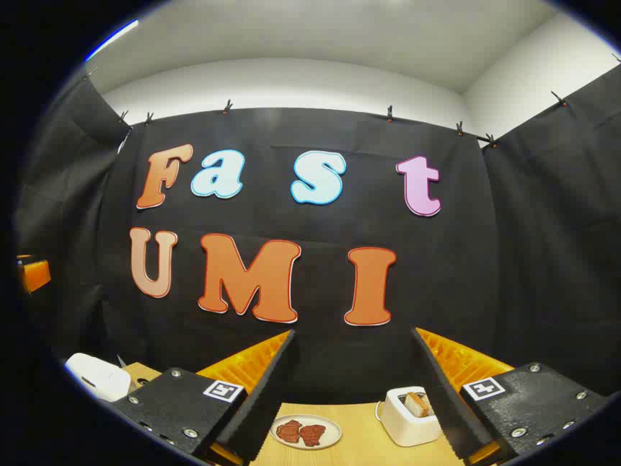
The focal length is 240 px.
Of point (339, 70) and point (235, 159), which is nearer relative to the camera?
point (235, 159)

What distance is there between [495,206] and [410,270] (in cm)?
55.4

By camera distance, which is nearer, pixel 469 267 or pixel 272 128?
pixel 469 267

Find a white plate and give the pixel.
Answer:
(306,431)

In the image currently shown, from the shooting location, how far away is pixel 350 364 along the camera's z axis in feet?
2.242

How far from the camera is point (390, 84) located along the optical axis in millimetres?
1499

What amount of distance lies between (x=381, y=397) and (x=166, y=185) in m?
1.301

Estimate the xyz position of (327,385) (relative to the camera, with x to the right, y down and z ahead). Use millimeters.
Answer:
(28, 622, 666)

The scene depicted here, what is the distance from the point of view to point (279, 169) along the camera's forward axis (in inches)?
32.83

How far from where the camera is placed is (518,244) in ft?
2.060

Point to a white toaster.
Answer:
(410, 415)

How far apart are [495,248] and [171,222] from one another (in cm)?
131.2

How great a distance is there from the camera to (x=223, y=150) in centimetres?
87.1

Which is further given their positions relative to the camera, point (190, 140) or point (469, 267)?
point (190, 140)

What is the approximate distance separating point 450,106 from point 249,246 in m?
2.210

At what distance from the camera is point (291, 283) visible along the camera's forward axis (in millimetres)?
738

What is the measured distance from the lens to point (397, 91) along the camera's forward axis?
1494mm

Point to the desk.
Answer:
(358, 440)

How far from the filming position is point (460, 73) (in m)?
1.331

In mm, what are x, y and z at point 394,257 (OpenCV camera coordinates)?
(290, 100, 761)
